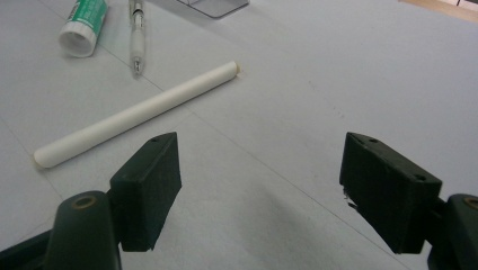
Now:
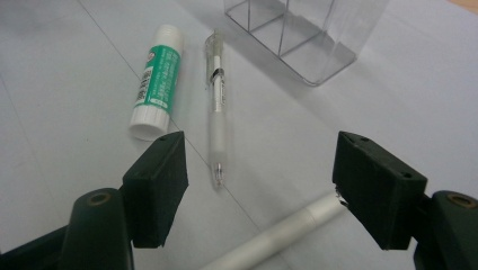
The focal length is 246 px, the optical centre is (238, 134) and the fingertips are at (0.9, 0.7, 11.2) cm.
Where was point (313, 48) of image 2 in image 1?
out of view
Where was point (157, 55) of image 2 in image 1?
out of view
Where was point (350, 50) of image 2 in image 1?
out of view
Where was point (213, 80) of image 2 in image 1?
[134, 15]
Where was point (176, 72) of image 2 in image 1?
[102, 10]
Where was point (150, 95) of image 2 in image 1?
[77, 15]
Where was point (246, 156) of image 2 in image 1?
[161, 57]
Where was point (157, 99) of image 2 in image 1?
[82, 19]
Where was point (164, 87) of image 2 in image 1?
[89, 14]
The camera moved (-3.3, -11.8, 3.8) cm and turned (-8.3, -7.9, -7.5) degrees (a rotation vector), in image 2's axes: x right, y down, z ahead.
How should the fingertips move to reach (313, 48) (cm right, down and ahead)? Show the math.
Same point in image 1: out of view, so can't triangulate
Estimated depth ≈ 17.2 cm
Right of the camera = (x − centre x) × depth / focal length = (313 − 238) × 17.2 / 246 = 5.2 cm
Down from the camera = (y − centre y) × depth / focal length = (48 − 134) × 17.2 / 246 = -6.0 cm
Offset = (right, down, depth) − fingertips = (5.2, -6.0, 17.2) − (0.9, 0.7, 11.2) = (4.3, -6.7, 6.0) cm
Between the fingers? no
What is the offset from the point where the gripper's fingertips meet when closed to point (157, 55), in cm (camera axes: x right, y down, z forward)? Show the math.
Same point in image 1: out of view, so can't triangulate
Estimated depth ≈ 18.3 cm
Right of the camera = (x − centre x) × depth / focal length = (157 − 238) × 18.3 / 246 = -6.0 cm
Down from the camera = (y − centre y) × depth / focal length = (55 − 134) × 18.3 / 246 = -5.9 cm
Offset = (right, down, depth) − fingertips = (-6.0, -5.9, 18.3) − (0.9, 0.7, 11.2) = (-6.9, -6.6, 7.1) cm
Between the fingers? no
